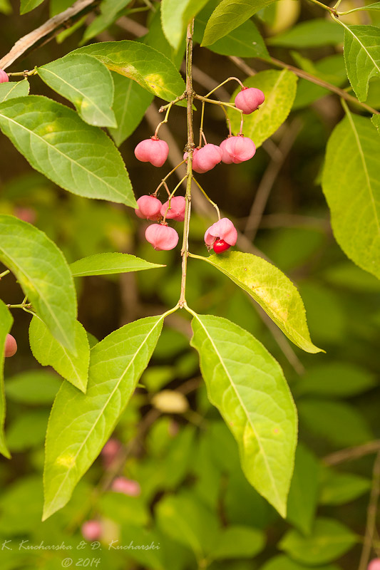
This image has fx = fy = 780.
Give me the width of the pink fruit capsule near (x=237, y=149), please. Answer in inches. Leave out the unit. 0.5
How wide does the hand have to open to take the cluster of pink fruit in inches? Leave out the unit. 2.0
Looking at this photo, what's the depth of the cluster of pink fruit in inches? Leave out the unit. 12.0
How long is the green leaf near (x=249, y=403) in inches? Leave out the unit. 2.8
